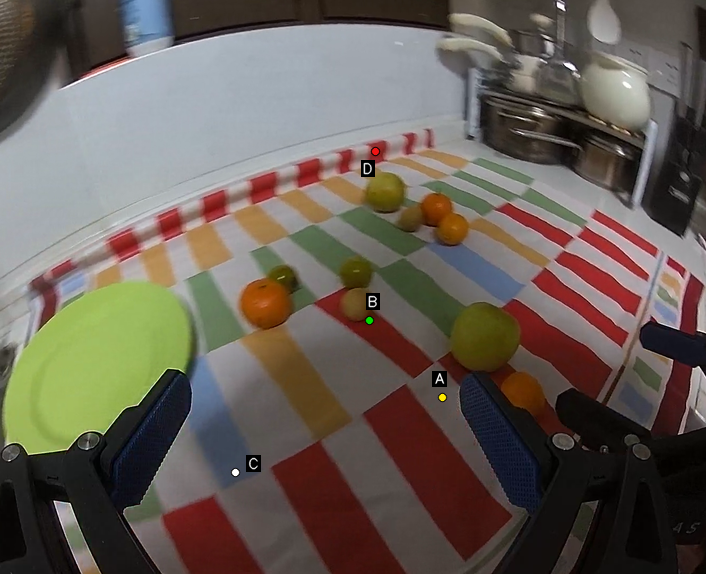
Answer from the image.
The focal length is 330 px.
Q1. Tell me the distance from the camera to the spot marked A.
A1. approx. 8.2 inches

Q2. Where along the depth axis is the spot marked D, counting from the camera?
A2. approx. 20.4 inches

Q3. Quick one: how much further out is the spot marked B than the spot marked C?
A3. approx. 3.8 inches

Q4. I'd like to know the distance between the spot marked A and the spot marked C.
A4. approx. 5.6 inches

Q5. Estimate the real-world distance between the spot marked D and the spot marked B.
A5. approx. 14.2 inches

